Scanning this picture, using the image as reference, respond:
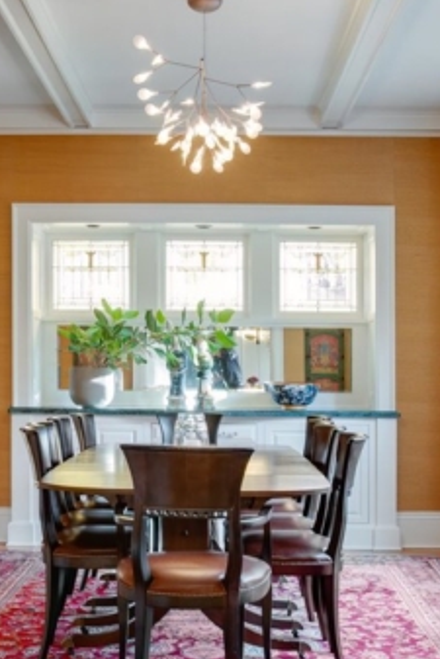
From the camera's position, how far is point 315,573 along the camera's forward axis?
3276 millimetres

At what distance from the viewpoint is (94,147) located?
5.82m

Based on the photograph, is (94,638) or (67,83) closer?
(94,638)

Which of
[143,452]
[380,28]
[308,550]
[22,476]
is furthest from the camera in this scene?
[22,476]

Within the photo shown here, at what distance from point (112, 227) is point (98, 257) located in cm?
24

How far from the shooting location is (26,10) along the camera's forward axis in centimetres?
391

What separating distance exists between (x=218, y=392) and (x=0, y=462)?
1.55 meters

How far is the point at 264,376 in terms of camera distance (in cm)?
615

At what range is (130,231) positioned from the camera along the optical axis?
6.16 metres

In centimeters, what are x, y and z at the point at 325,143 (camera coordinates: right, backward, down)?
(70, -588, -124)

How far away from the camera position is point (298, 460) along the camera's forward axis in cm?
389

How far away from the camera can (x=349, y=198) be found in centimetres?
587

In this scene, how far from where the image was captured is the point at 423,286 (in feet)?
19.2

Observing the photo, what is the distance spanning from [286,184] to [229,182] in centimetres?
38

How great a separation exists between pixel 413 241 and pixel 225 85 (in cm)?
171

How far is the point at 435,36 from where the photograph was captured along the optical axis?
4.46 m

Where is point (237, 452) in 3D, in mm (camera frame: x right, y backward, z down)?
(53, -2650, 381)

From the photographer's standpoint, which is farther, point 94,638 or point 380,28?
point 380,28

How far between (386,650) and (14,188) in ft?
12.5

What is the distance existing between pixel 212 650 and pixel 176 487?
1.20 m

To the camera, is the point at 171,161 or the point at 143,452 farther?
the point at 171,161

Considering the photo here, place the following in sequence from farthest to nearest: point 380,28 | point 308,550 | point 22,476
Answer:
point 22,476, point 380,28, point 308,550

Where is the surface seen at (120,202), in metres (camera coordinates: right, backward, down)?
(-0.67, -5.80, -0.85)
